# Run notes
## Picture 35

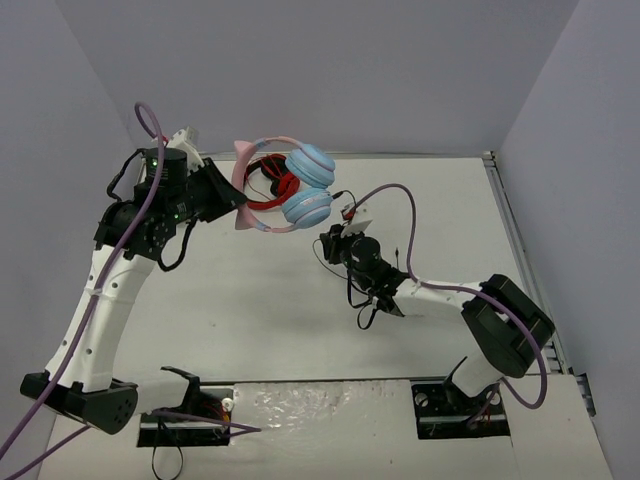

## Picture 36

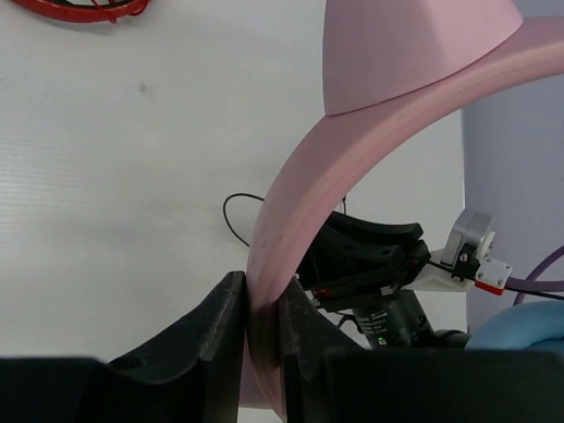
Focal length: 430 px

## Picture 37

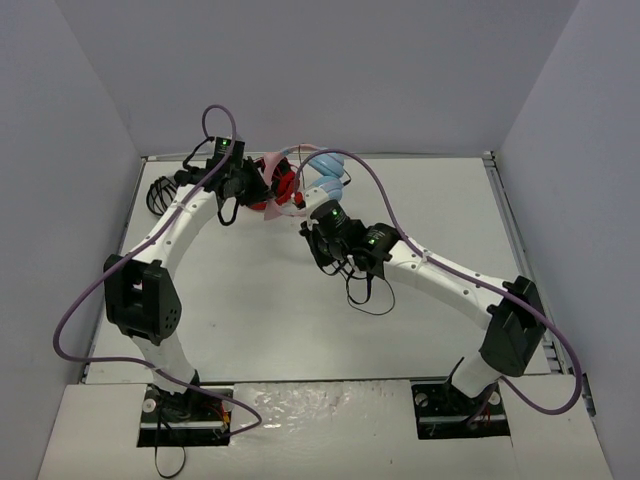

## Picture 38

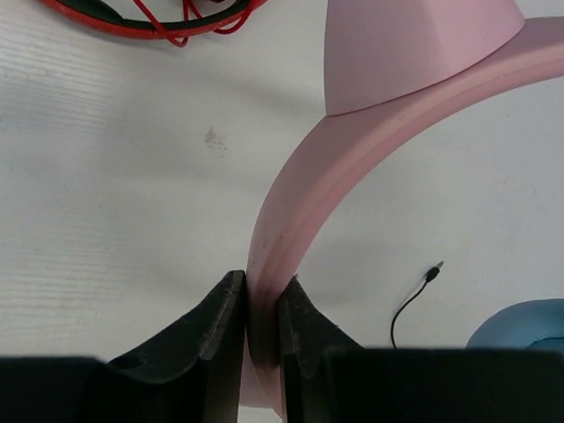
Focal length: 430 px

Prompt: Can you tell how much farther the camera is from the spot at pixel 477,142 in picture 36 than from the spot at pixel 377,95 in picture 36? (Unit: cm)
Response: 79.3 centimeters

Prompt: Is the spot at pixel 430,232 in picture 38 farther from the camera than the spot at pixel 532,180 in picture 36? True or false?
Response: false

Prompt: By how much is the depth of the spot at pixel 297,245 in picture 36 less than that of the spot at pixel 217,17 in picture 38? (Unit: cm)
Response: 14.0 centimeters

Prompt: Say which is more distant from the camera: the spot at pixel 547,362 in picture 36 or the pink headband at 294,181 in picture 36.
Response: the pink headband at 294,181 in picture 36

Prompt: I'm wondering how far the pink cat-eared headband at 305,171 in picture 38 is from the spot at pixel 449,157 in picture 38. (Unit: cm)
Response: 38.1 centimeters

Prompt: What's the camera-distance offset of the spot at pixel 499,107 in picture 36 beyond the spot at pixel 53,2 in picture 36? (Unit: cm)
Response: 47.2 centimeters

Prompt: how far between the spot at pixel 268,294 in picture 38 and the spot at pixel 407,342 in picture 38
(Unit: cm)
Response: 41.2 centimeters

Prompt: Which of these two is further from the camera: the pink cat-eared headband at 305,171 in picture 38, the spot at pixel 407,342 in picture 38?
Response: the spot at pixel 407,342 in picture 38

